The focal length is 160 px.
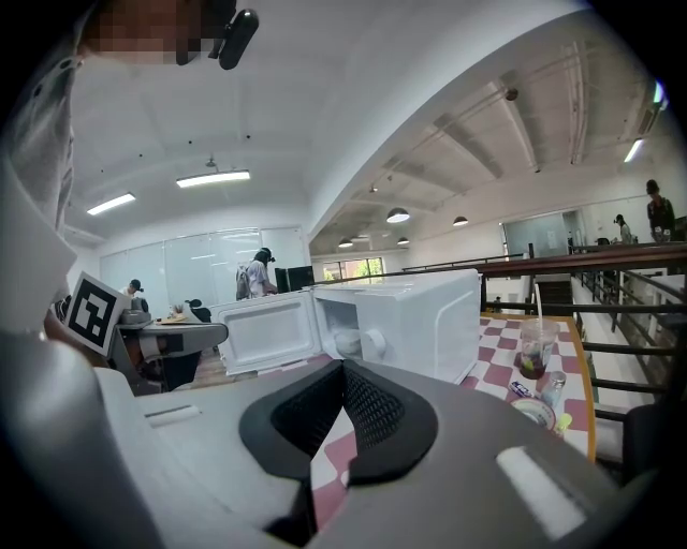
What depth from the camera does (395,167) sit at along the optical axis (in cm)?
329.9

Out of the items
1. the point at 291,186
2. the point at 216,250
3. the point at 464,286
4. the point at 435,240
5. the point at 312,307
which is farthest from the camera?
the point at 435,240

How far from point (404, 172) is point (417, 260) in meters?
3.147

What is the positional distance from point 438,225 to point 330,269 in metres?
4.036

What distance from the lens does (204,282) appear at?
2733 mm

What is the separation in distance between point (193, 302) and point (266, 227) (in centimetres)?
205.5

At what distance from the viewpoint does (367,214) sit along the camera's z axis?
209.67 inches

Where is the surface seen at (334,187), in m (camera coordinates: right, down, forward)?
(-0.142, -1.293, 2.131)

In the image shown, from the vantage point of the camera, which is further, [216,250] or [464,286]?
[216,250]

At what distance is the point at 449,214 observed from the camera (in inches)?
189.91

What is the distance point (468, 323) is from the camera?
0.933 ft

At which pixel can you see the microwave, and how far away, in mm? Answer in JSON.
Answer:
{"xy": [418, 317], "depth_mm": 199}

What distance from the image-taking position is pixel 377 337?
21.0cm

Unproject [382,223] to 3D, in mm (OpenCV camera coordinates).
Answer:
(1324, -1881, 5376)

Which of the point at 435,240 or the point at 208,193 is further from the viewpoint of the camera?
the point at 435,240

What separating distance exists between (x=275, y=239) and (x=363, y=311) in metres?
3.585

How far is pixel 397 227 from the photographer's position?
552.0cm

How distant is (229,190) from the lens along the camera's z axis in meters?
2.836
